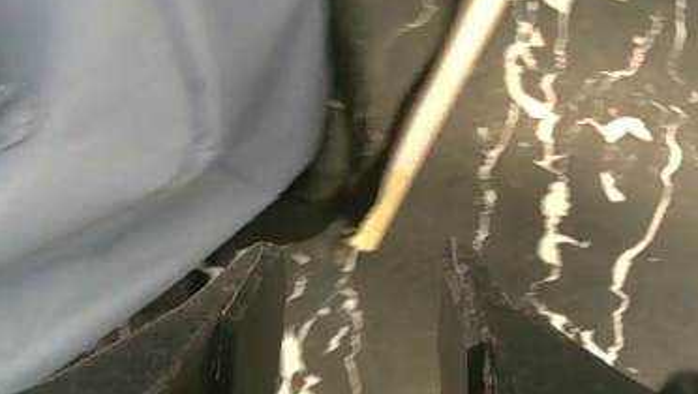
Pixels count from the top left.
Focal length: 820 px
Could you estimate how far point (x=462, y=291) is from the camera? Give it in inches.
4.5 in
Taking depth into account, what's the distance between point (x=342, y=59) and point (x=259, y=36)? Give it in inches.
3.3 in
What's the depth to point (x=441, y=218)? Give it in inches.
11.5 in
